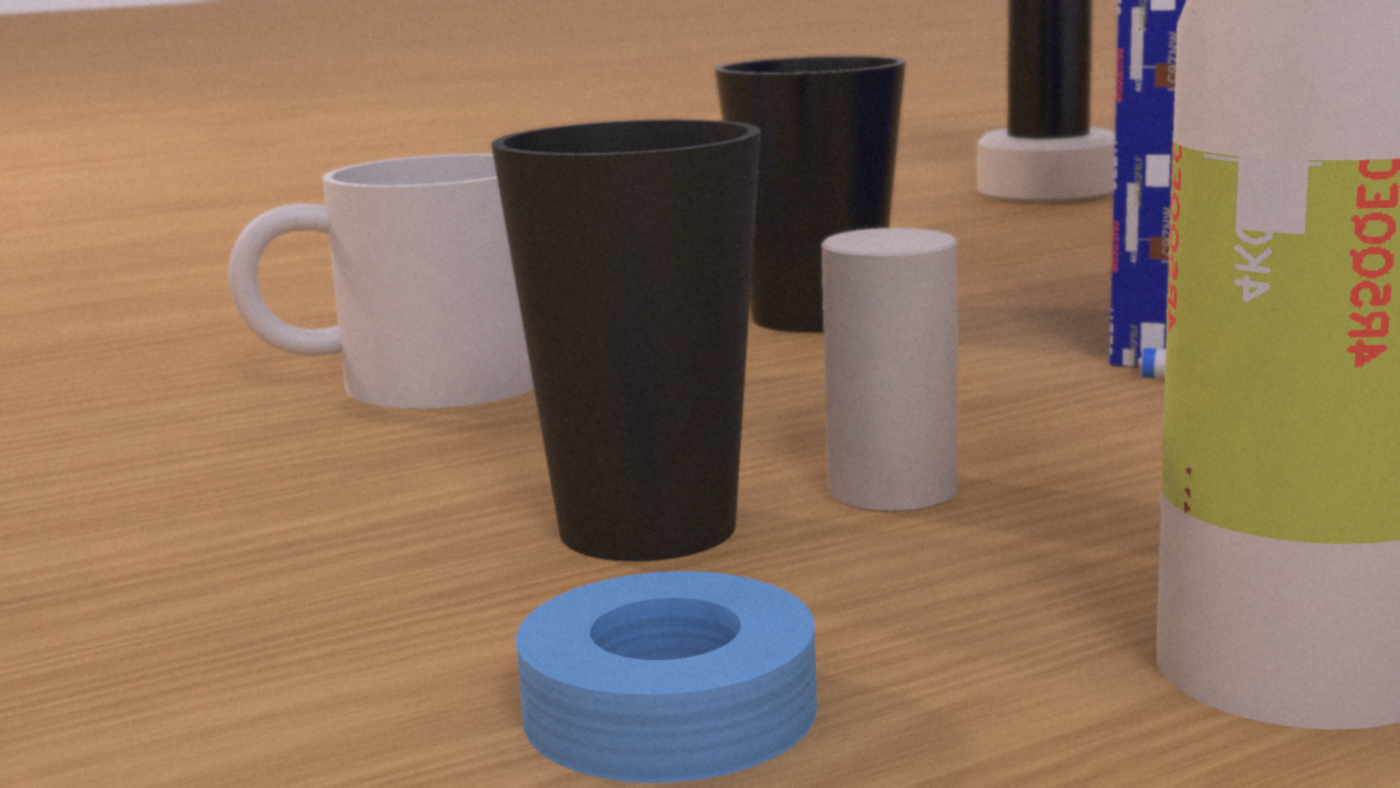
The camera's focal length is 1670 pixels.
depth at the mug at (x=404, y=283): 0.581 meters.
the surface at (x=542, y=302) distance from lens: 0.426 meters.
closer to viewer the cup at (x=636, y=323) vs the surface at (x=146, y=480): The cup at (x=636, y=323).
